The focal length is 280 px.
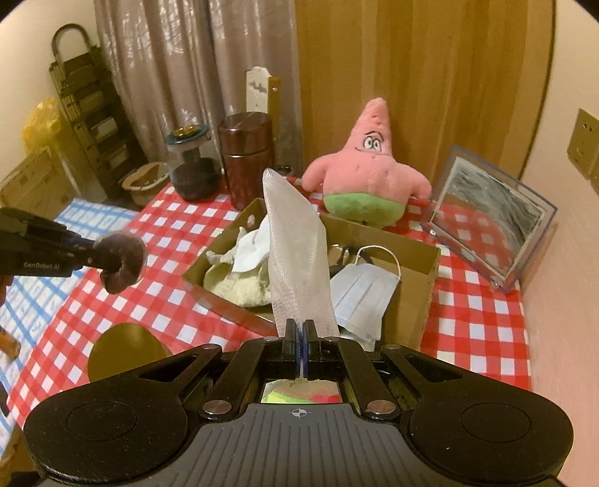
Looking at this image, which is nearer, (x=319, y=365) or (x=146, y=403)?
(x=146, y=403)

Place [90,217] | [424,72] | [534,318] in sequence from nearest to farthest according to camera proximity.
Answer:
[534,318]
[424,72]
[90,217]

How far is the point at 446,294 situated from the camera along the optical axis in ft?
1.354

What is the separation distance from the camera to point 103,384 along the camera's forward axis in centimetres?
5.5

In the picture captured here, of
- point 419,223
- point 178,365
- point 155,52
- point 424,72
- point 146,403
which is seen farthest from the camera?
point 155,52

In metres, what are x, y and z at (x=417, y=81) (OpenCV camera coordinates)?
(0.223, -0.335, 0.416)

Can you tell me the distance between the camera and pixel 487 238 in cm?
40.4

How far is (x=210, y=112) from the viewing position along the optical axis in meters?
1.458

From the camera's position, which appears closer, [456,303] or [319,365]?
[319,365]

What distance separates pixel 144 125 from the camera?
1749 millimetres

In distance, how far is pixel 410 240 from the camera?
417mm

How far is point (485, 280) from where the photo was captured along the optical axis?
1.389 ft

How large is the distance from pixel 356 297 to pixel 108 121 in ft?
7.696

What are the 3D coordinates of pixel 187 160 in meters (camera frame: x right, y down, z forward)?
(-0.252, -0.222, 0.569)

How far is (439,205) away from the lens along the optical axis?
1.542ft

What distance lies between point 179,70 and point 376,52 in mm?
1491

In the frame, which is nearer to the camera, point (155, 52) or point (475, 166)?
point (475, 166)

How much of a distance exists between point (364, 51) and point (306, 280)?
488 mm

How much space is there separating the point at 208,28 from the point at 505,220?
5.430 ft

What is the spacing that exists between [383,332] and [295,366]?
1.034 ft

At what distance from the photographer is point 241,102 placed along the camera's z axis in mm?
1416

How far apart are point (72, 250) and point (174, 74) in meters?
1.751

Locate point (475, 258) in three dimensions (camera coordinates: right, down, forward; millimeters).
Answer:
(316, -2, 434)
